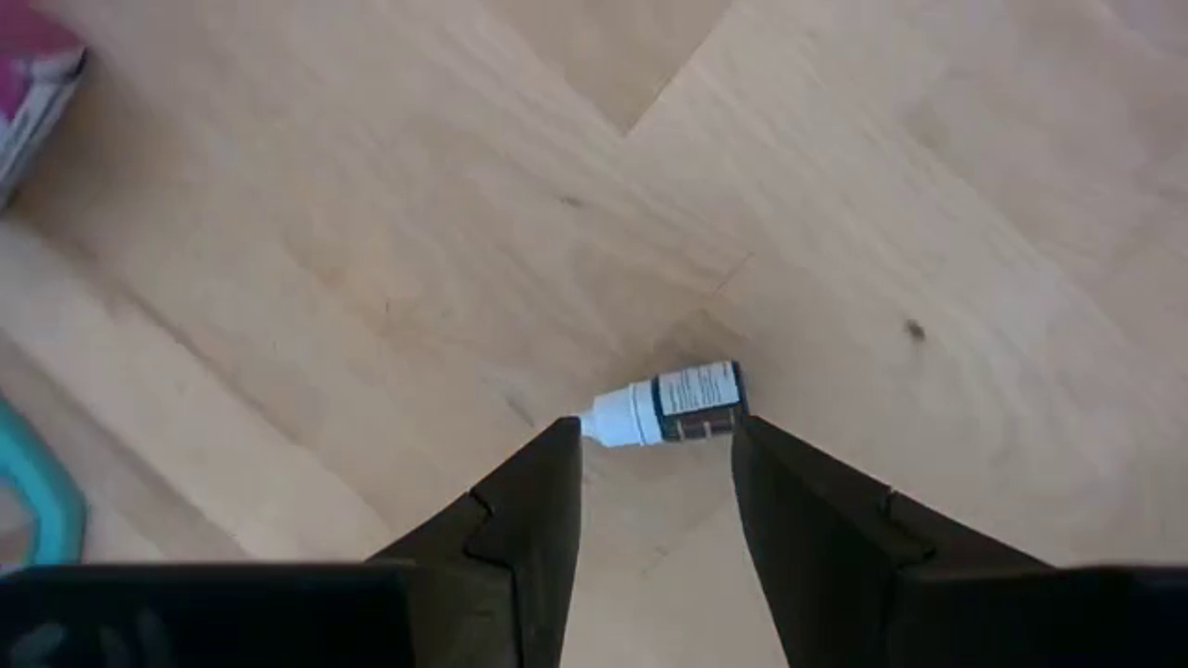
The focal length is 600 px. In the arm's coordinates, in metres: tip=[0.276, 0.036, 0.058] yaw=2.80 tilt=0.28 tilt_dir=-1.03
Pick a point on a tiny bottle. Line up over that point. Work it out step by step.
Tiny bottle: at (663, 403)
Going straight down, the gripper lands at: (678, 376)
Error right in the picture ≈ -0.004 m
Error up in the picture ≈ -0.007 m
Picture right, in the arm's axes = (cos(yaw), sin(yaw)) = (cos(2.80), sin(2.80)) = (-0.942, 0.335)
Picture up, in the arm's axes = (-sin(yaw), cos(yaw)) = (-0.335, -0.942)
Move = error right × picture right + error up × picture up = -0.004 × (-0.942, 0.335) + (-0.007) × (-0.335, -0.942) = (0.006, 0.005) m
Target = tip + move = (0.276, 0.036) + (0.006, 0.005) = (0.282, 0.041) m
Length of the move = √(0.006² + 0.005²) = 0.008 m
Already lined up (within 0.02 m)? 0.008 < 0.02, so yes
